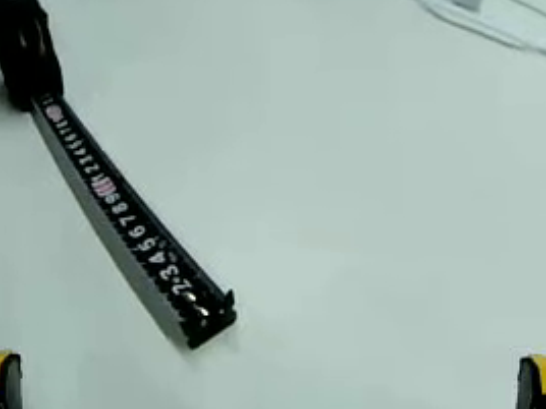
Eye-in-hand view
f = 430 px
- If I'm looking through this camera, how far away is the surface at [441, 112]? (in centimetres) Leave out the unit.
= 29.1
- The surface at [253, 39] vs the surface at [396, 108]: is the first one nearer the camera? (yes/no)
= no
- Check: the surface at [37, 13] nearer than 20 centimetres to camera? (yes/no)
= no
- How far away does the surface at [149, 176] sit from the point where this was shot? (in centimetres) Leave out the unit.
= 24.5
